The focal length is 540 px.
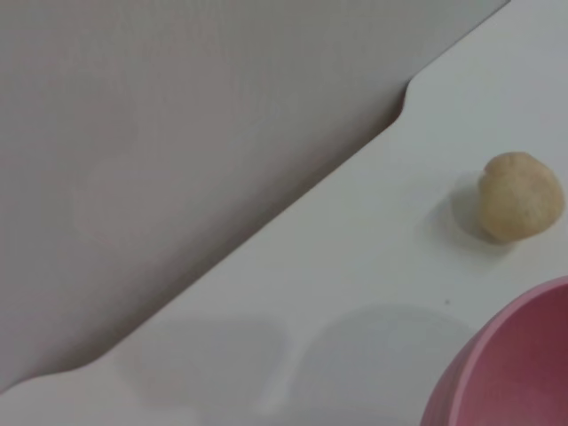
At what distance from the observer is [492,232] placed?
380mm

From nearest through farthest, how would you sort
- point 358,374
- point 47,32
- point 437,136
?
point 47,32 → point 358,374 → point 437,136

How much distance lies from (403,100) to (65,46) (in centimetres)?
34.7

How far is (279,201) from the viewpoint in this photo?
453 millimetres

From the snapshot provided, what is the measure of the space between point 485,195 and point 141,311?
260 mm

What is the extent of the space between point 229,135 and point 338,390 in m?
0.177

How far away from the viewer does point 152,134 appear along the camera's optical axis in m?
0.302

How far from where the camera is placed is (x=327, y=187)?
0.430m

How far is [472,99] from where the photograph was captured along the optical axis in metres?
0.475

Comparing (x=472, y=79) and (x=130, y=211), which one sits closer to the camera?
(x=130, y=211)

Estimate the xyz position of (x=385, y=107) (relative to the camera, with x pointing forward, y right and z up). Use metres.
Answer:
(0.490, 0.097, 0.097)

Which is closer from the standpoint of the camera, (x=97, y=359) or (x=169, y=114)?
(x=169, y=114)

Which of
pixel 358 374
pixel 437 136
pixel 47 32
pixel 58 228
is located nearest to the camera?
pixel 47 32

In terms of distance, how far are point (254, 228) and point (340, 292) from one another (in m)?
0.105

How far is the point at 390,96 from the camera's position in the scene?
0.484 m

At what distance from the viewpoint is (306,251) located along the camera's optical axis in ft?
1.307

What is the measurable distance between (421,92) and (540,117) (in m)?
0.100

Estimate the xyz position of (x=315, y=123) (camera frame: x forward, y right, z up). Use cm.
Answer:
(42.1, 2.9, 7.2)

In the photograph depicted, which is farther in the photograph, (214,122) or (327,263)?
(327,263)

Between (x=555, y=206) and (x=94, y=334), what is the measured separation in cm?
32.5

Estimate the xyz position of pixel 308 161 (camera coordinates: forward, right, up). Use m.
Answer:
(0.449, 0.025, 0.045)

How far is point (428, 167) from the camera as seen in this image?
43.6cm

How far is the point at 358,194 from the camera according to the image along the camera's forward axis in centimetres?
42.5
